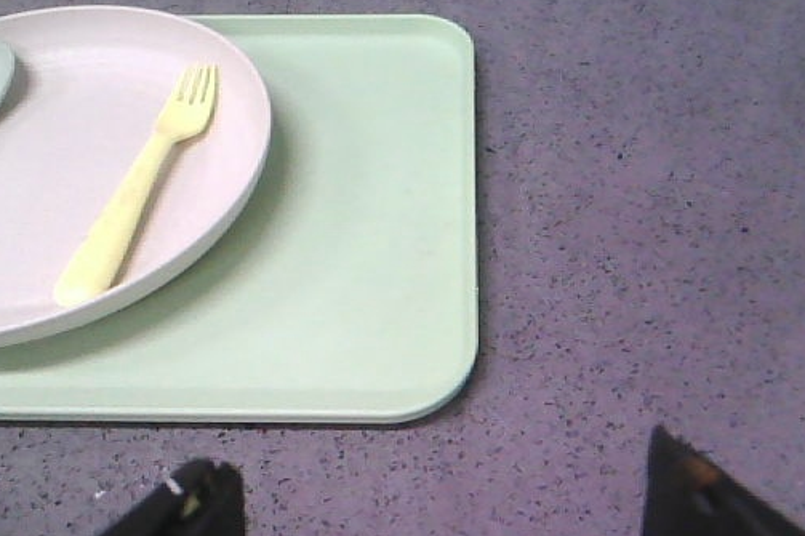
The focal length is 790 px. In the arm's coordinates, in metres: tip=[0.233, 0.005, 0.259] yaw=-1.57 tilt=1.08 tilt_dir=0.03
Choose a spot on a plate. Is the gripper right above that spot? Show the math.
Plate: at (8, 196)
Where the gripper would land: below the picture
Gap right in the picture ≈ -0.208 m
Gap up in the picture ≈ 0.230 m
Picture right, in the arm's axes = (cos(yaw), sin(yaw)) = (cos(-1.57), sin(-1.57)) = (0.001, -1.000)
Picture up, in the arm's axes = (-sin(yaw), cos(yaw)) = (1.000, 0.001)
Move = gap right × picture right + gap up × picture up = -0.208 × (0.001, -1.000) + 0.230 × (1.000, 0.001) = (0.230, 0.208) m
Goal = tip + move = (0.233, 0.005) + (0.230, 0.208) = (0.463, 0.213) m
Length of the move = √(0.230² + 0.208²) = 0.310 m
Lined up (within 0.02 m)? 0.310 ≥ 0.02, so no
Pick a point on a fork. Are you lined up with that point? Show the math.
Fork: at (95, 264)
Where the gripper would land: below the picture
Gap right in the picture ≈ -0.152 m
Gap up in the picture ≈ 0.179 m
Picture right, in the arm's axes = (cos(yaw), sin(yaw)) = (cos(-1.57), sin(-1.57)) = (0.001, -1.000)
Picture up, in the arm's axes = (-sin(yaw), cos(yaw)) = (1.000, 0.001)
Move = gap right × picture right + gap up × picture up = -0.152 × (0.001, -1.000) + 0.179 × (1.000, 0.001) = (0.179, 0.152) m
Goal = tip + move = (0.233, 0.005) + (0.179, 0.152) = (0.412, 0.157) m
Length of the move = √(0.179² + 0.152²) = 0.235 m
Lined up (within 0.02 m)? 0.235 ≥ 0.02, so no
